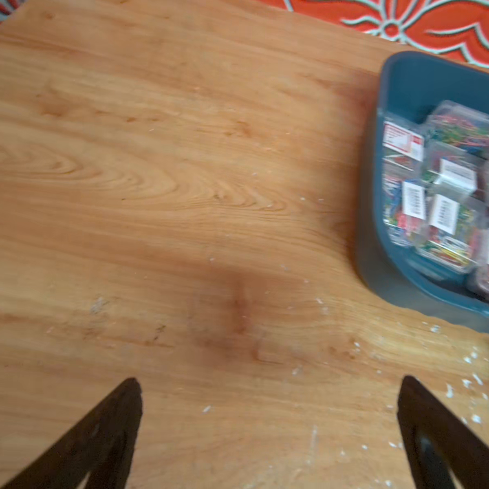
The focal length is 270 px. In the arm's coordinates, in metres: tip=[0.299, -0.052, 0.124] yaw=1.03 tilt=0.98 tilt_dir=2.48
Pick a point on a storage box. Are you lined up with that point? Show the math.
Storage box: at (424, 84)
Spot straight below the gripper: (243, 394)
Error right in the picture ≈ 0.175 m
Error up in the picture ≈ 0.268 m
Picture right, in the arm's axes = (cos(yaw), sin(yaw)) = (cos(1.03), sin(1.03)) = (0.515, 0.857)
Picture up, in the arm's axes = (-sin(yaw), cos(yaw)) = (-0.857, 0.515)
Move = error right × picture right + error up × picture up = 0.175 × (0.515, 0.857) + 0.268 × (-0.857, 0.515) = (-0.140, 0.288) m
Target = tip + move = (0.299, -0.052) + (-0.140, 0.288) = (0.159, 0.236) m
Distance to move = √((-0.140)² + 0.288²) = 0.320 m
Lined up (within 0.02 m)? 0.320 ≥ 0.02, so no
